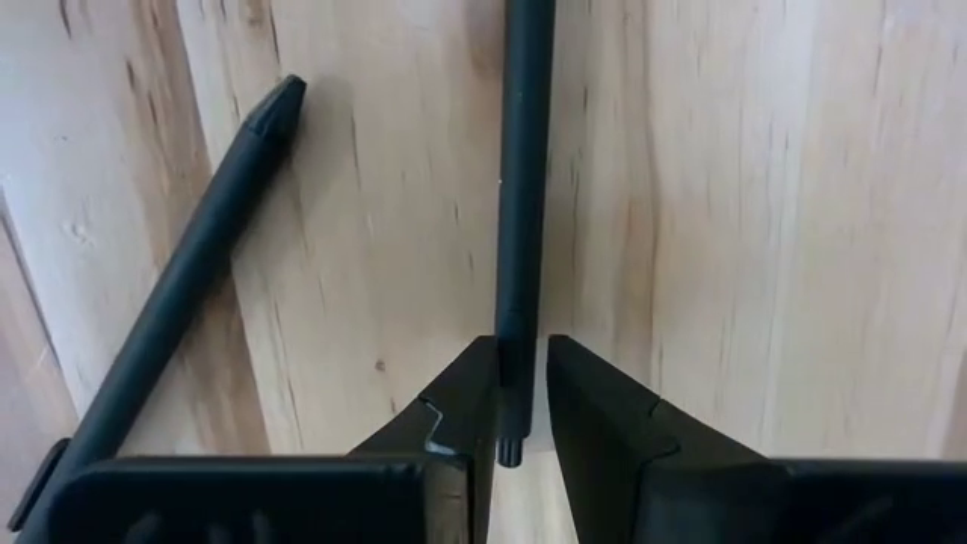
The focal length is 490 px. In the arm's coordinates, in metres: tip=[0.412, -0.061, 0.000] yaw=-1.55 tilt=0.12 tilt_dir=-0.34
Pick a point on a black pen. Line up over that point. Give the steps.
Black pen: pixel (520, 180)
Spot straight below the gripper: (531, 361)
Error right in the image ~ -0.002 m
Error up in the image ~ 0.040 m
Image right, in the arm's axes = (cos(yaw), sin(yaw)) = (cos(-1.55), sin(-1.55)) = (0.021, -1.000)
Image up, in the arm's axes = (-sin(yaw), cos(yaw)) = (1.000, 0.021)
Move = error right * image right + error up * image up = -0.002 * (0.021, -1.000) + 0.040 * (1.000, 0.021) = (0.040, 0.003) m
New position = tip + move = (0.412, -0.061) + (0.040, 0.003) = (0.452, -0.058) m
Length of the move = sqrt(0.040**2 + 0.003**2) = 0.040 m
Lined up already (within 0.02 m)? 0.040 >= 0.02, so no
